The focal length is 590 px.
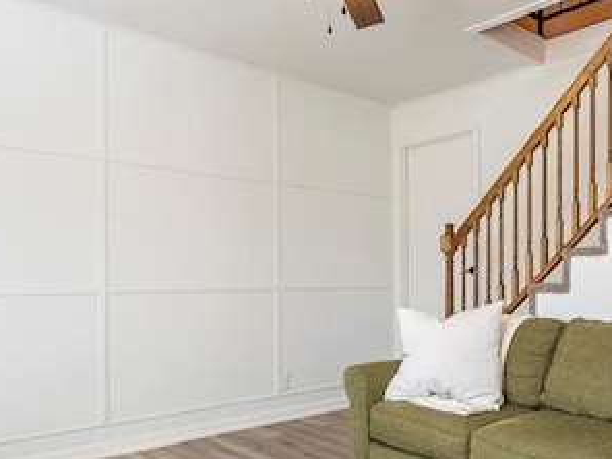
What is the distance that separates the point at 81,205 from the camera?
3894 mm

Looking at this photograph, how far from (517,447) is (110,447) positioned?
2699mm

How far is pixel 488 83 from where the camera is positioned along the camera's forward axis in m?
4.61

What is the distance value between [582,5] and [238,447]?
3816 mm

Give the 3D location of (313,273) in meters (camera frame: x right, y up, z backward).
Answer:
(0.09, -0.36, -4.80)

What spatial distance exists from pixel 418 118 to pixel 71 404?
3.36 metres

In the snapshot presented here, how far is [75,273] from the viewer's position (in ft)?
12.6

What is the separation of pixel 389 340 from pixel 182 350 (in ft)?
6.01

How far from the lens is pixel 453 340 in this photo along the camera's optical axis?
2559 millimetres

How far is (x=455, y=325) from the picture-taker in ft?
8.54

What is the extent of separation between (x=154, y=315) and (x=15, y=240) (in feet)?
2.86

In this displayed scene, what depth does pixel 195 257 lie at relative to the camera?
4.28 m

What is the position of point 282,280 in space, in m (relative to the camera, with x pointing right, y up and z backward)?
(-0.14, -0.40, -4.64)

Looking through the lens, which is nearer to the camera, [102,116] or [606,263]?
[606,263]

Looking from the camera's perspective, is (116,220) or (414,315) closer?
(414,315)

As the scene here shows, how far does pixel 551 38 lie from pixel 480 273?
182 cm

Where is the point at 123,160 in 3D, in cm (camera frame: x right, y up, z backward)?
(-107, 41, -405)

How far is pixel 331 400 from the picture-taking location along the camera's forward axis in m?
4.76

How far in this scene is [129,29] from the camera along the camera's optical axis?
4100mm

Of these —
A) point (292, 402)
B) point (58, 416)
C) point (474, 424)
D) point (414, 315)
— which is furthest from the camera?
point (292, 402)

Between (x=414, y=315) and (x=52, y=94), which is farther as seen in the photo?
(x=52, y=94)

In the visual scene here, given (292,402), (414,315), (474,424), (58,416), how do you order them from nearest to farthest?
(474,424), (414,315), (58,416), (292,402)

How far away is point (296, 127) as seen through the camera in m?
4.80
